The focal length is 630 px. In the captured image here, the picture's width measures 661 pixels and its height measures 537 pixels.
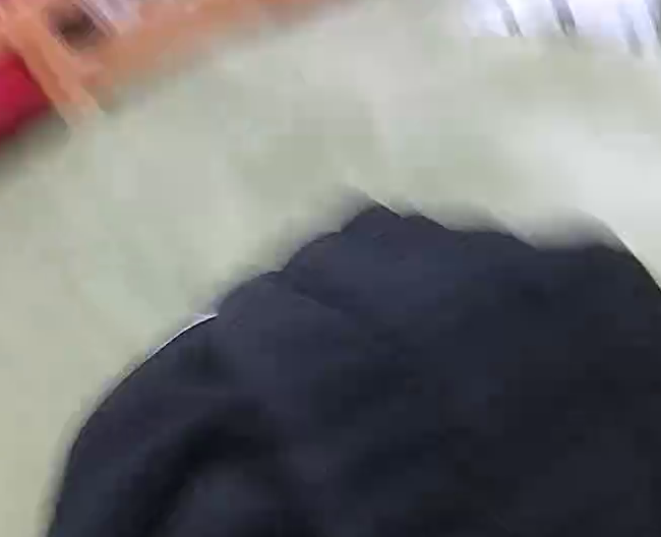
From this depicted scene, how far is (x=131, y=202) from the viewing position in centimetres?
63.3

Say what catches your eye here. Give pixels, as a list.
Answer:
- pants (382, 440)

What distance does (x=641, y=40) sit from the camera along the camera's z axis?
57.9 centimetres

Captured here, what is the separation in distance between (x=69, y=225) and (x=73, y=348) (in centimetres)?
25.7

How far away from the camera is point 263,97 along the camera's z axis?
30.61 inches

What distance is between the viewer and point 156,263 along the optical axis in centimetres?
50.5

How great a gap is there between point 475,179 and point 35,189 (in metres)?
0.615

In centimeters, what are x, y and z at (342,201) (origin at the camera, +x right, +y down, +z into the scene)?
(1.0, -5.2, 48.4)

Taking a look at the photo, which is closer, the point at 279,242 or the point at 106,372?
the point at 106,372

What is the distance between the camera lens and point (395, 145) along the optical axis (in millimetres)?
537

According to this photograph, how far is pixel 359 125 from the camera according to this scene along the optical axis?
0.597 metres

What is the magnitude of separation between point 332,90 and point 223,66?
0.994 feet

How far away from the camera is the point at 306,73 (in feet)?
2.629

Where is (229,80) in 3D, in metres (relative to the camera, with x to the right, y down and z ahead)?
(-0.133, -0.276, 0.876)

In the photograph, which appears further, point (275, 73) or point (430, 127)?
point (275, 73)

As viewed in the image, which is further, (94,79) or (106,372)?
(94,79)

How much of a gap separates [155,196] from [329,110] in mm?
206

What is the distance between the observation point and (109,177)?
29.06 inches
